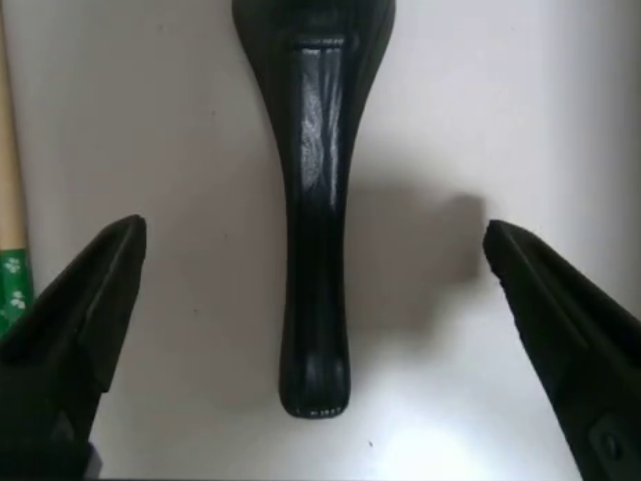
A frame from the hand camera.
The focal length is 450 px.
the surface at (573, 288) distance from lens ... 0.10 metres
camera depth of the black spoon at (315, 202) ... 0.13 metres
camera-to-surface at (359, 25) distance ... 0.12 metres
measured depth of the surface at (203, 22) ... 0.14 metres
